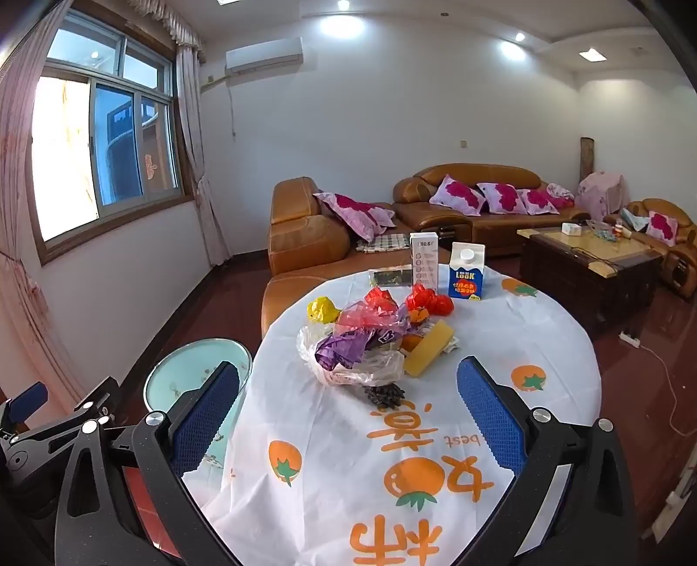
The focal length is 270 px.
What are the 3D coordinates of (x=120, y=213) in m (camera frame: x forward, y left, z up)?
(1.212, 1.420, 0.461)

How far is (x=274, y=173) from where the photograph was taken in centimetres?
255.4

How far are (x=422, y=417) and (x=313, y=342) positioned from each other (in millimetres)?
179

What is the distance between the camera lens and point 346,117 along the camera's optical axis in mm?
2415

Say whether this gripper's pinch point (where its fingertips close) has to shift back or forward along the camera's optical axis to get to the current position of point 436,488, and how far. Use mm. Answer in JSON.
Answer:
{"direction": "forward", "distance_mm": 55}

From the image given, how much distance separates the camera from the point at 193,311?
1.990m

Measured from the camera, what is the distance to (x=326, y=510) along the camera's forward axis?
18.5cm

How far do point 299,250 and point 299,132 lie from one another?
5.739 ft

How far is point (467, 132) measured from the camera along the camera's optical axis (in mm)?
2552

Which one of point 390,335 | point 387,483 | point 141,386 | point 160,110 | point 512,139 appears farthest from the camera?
point 512,139

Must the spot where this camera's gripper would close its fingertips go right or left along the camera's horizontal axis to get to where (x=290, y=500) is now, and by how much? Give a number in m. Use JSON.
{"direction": "left", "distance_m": 0.057}

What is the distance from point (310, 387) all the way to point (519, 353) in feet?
1.044

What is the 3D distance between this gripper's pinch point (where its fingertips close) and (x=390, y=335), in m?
0.217

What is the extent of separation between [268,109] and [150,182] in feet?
4.671

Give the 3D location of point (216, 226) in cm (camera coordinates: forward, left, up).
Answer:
(248.1, 130.7, 60.5)

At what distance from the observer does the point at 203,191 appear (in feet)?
7.410

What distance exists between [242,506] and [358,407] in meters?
0.197

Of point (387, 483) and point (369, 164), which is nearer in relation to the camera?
point (387, 483)

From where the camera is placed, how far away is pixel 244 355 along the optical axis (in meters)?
0.447

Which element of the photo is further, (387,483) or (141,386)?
(141,386)

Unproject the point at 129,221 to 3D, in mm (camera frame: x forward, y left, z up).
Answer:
(1264, 1369, 410)

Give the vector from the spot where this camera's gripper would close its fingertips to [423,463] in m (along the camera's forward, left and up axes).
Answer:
(0.082, -0.075, -0.135)

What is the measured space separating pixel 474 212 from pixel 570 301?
4.158 feet

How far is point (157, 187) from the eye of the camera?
1.744 m

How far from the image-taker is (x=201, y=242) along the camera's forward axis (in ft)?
7.790

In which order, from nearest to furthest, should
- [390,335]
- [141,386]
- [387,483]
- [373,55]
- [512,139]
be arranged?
[387,483]
[390,335]
[141,386]
[373,55]
[512,139]

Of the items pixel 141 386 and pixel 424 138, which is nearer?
pixel 141 386
